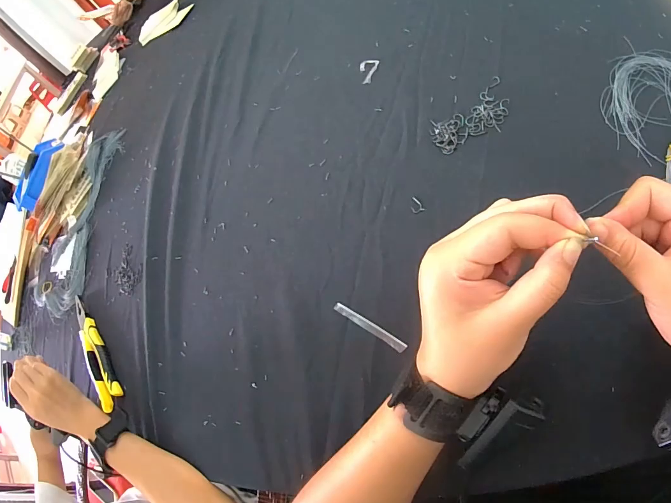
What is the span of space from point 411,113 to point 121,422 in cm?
46.9

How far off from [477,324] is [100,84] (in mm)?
993

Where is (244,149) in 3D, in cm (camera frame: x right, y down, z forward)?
(-11.5, -12.0, 45.9)

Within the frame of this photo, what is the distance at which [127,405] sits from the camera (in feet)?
1.443

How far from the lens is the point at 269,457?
0.336m

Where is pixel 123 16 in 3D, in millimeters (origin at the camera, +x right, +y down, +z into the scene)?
(-638, -610, 817)

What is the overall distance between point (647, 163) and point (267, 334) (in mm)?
392

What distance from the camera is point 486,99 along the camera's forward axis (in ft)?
1.134

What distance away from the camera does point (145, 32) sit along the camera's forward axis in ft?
2.442

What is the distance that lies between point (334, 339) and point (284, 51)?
1.290ft

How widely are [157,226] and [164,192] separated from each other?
4.9 centimetres

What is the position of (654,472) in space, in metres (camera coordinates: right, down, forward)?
(0.319, 0.251, 0.262)

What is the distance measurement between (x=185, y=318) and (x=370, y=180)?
10.16 inches

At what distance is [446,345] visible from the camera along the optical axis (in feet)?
0.662

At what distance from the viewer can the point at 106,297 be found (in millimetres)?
512

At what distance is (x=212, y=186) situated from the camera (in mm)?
465

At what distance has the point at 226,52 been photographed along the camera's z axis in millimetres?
563

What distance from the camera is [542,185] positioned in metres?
0.300
